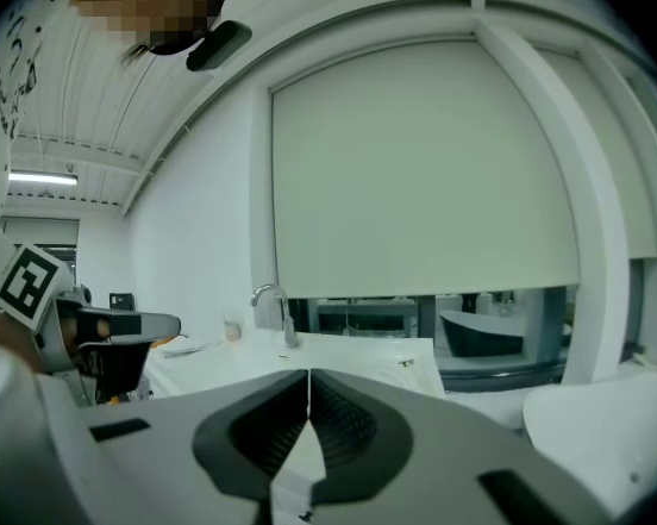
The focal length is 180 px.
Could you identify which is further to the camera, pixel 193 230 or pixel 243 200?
pixel 193 230

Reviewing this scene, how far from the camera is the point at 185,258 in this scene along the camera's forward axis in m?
1.077

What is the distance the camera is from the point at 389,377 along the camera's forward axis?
32.3 cm

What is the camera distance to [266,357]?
0.614m

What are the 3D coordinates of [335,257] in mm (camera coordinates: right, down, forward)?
(32, -23, 856)

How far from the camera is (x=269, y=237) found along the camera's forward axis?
38.64 inches

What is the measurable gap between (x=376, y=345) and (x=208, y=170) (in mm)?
1428

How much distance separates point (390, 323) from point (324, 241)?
0.829 metres

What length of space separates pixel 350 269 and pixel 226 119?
4.519 ft

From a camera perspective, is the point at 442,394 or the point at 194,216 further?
the point at 194,216

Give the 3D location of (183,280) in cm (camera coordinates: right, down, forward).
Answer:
(-105.8, 11.5, 107.6)

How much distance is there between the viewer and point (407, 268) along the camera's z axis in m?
0.729

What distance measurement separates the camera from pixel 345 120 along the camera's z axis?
2.825 feet

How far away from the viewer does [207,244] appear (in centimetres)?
96.5

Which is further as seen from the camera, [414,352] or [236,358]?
[236,358]

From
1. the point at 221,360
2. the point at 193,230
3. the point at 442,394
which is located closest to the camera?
the point at 442,394

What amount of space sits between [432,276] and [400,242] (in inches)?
7.67

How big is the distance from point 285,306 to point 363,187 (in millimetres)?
637

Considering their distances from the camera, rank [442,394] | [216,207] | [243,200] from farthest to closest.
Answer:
[216,207]
[243,200]
[442,394]

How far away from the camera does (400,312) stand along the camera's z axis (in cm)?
122.9

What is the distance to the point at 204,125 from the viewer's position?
115.2cm

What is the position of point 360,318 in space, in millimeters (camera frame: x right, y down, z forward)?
(246, 427, 1332)

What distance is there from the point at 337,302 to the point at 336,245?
0.718m
